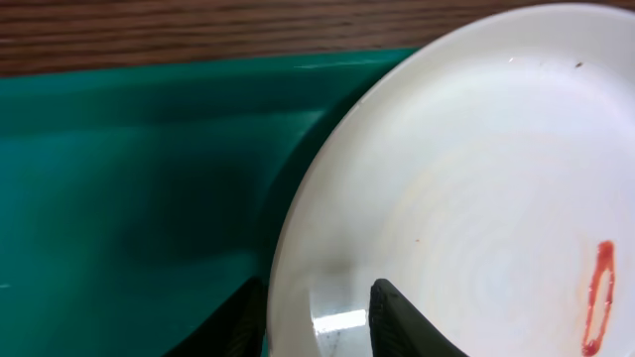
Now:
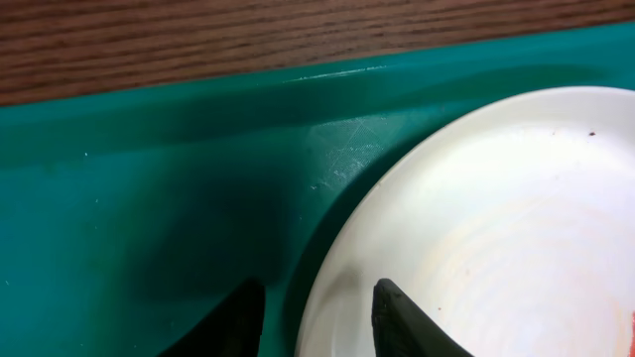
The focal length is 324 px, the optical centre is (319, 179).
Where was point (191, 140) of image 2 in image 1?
[295, 110]
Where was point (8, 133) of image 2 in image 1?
[139, 91]
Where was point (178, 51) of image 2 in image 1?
[285, 24]
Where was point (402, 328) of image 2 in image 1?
on the gripper
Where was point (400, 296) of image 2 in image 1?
on the gripper
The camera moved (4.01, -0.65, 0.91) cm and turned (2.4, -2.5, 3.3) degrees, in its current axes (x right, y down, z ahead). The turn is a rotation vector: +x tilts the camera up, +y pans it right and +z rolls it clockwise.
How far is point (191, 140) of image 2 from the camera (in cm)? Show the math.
Same point in image 1: (295, 110)
Lens distortion: small
With the camera's turn undone = (295, 110) rotated by (-2.4, 2.5, -3.3) degrees = (306, 125)
Disparity in x = 306 - 191 = 115 px
Pixels from centre = 306 - 319 = -13 px
Depth = (focal length * move right - pixels from centre * move ahead) / disparity = (324 * 4.01 - (-13) * 0.91) / 115 = (1299.24 - (-11.83)) / 115 = 1311.07 / 115 = 11.4 cm
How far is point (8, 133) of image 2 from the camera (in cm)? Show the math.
Same point in image 1: (139, 91)
Lens distortion: small
With the camera's turn undone = (139, 91) rotated by (-2.4, 2.5, -3.3) degrees = (154, 117)
Disparity in x = 154 - 8 = 146 px
Pixels from centre = 154 - 319 = -165 px
Depth = (focal length * move right - pixels from centre * move ahead) / disparity = (324 * 4.01 - (-165) * 0.91) / 146 = (1299.24 - (-150.15)) / 146 = 1449.39 / 146 = 9.9 cm
